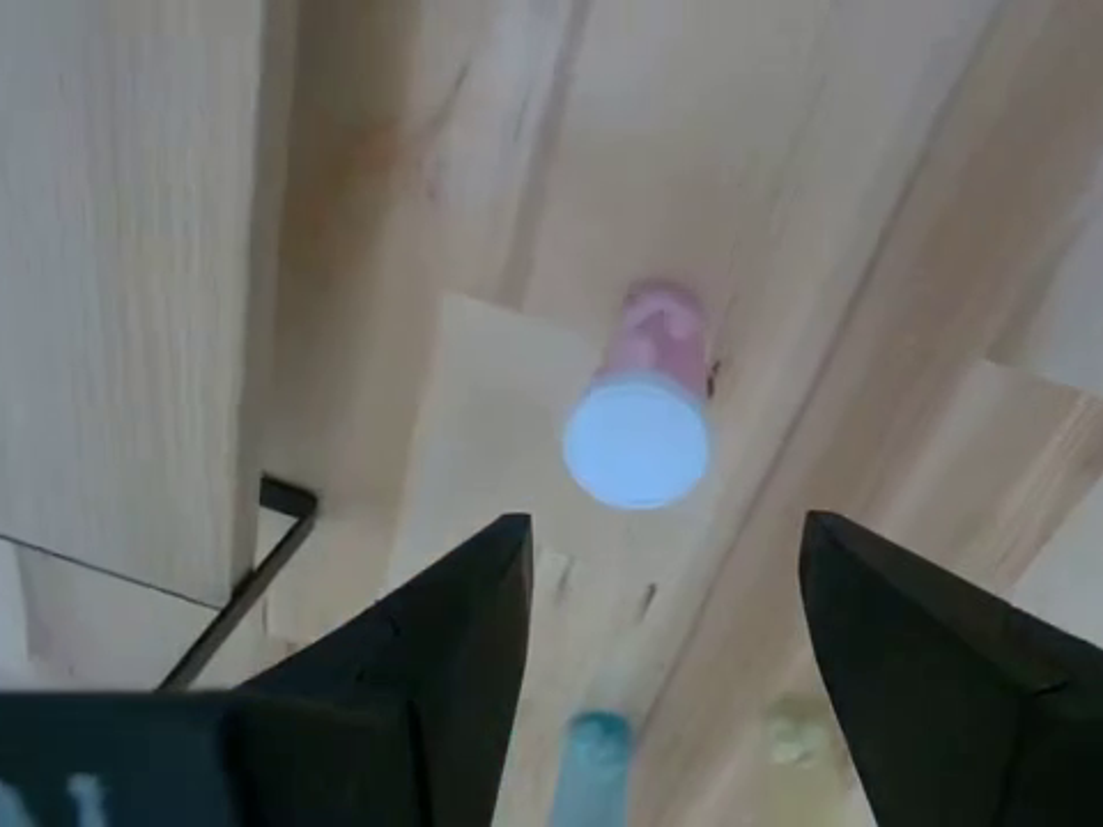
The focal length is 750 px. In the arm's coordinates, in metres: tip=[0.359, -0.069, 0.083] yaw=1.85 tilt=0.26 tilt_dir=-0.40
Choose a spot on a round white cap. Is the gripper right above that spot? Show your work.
Round white cap: pixel (639, 426)
Spot straight below the gripper: (686, 456)
Error right in the image ≈ -0.009 m
Error up in the image ≈ 0.005 m
Image right, in the arm's axes = (cos(yaw), sin(yaw)) = (cos(1.85), sin(1.85)) = (-0.276, 0.961)
Image up, in the arm's axes = (-sin(yaw), cos(yaw)) = (-0.961, -0.276)
Move = error right × image right + error up × image up = -0.009 × (-0.276, 0.961) + 0.005 × (-0.961, -0.276) = (-0.002, -0.010) m
Target = tip + move = (0.359, -0.069) + (-0.002, -0.010) = (0.357, -0.079) m
Length of the move = √((-0.002)² + (-0.010)²) = 0.010 m
Lined up (within 0.02 m)? 0.010 < 0.02, so yes
